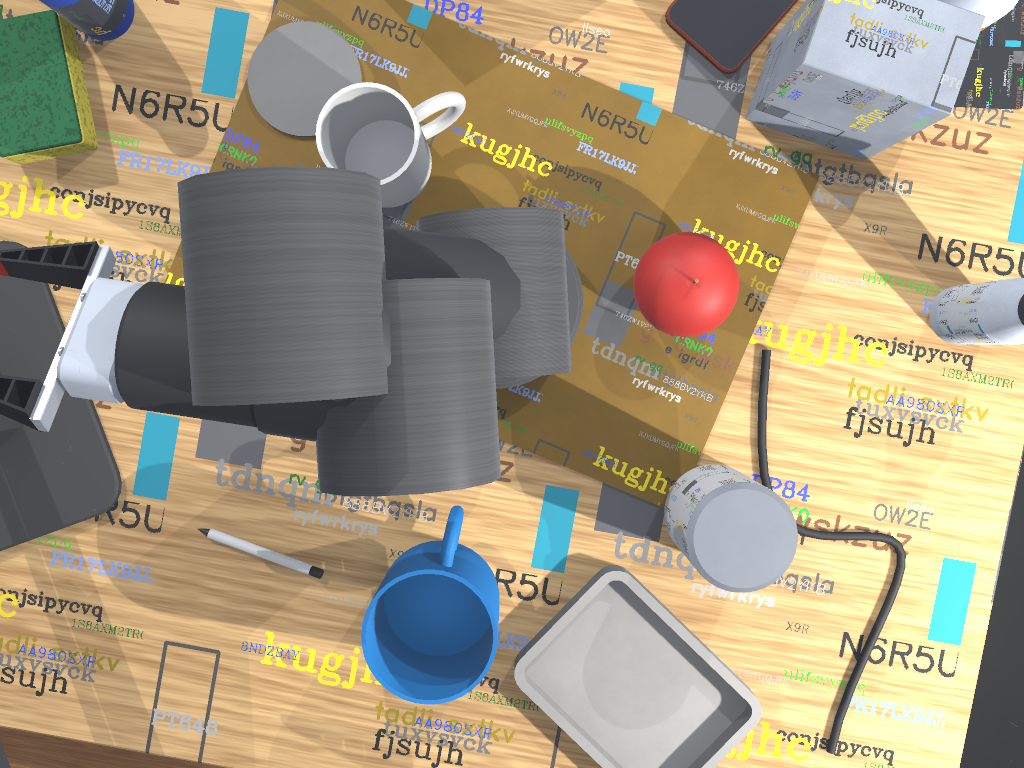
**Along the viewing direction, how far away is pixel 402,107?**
70.7 cm

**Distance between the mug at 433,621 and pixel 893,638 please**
35.4 cm

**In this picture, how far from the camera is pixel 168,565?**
80.1 cm

